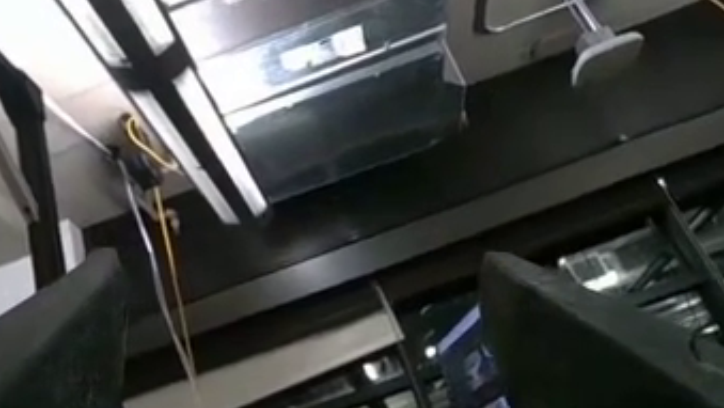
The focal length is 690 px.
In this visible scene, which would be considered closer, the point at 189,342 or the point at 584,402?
the point at 584,402

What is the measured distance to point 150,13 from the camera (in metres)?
1.587

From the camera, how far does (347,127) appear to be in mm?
3198

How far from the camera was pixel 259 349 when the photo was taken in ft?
11.811

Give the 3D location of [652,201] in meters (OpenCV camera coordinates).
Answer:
(1.367, -0.019, 3.581)

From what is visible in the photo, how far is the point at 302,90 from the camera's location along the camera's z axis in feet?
9.168

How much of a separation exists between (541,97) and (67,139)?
244.4 cm

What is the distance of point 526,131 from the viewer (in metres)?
3.761

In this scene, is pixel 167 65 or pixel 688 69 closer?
pixel 167 65

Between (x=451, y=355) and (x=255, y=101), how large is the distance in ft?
4.788

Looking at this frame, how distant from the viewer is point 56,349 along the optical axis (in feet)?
0.236

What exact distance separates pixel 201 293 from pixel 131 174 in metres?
0.726

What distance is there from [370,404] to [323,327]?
1.441ft

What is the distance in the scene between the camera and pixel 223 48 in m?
2.411

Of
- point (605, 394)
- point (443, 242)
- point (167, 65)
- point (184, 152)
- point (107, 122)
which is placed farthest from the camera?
point (443, 242)

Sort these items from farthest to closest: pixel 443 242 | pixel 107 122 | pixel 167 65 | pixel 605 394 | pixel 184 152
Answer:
pixel 443 242 > pixel 107 122 > pixel 184 152 > pixel 167 65 > pixel 605 394

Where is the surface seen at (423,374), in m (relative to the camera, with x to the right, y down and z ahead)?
(0.287, 0.838, 3.577)

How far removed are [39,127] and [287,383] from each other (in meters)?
2.786

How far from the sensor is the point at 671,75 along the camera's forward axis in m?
3.841

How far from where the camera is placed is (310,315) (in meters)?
3.644

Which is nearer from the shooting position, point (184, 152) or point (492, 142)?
point (184, 152)

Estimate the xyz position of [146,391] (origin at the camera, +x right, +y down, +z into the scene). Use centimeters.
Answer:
(-112.5, 98.1, 354.7)

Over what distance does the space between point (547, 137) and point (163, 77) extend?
8.015ft
